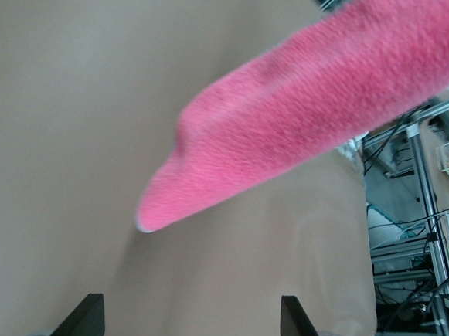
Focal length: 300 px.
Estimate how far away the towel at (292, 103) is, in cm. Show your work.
Real size ~ 8.0 cm
Edges: (266, 53), (319, 153)
Apparent size = sqrt((319 - 266)**2 + (153 - 53)**2) = 113 px
Depth = focal length * real size / apparent size = 300 * 8.0 / 113 = 21.2 cm
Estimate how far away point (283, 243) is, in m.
0.626
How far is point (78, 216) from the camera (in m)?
0.404
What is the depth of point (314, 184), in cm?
77.9
